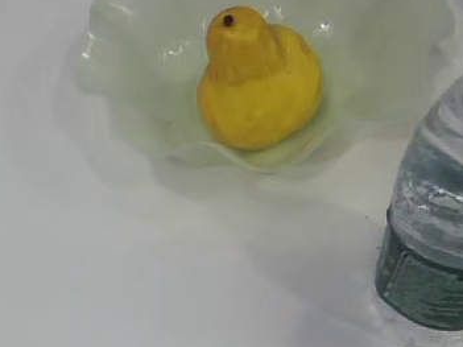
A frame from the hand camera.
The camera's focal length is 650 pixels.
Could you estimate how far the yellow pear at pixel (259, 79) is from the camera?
36.0 centimetres, roughly.
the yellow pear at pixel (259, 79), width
Around 7.0 centimetres across.
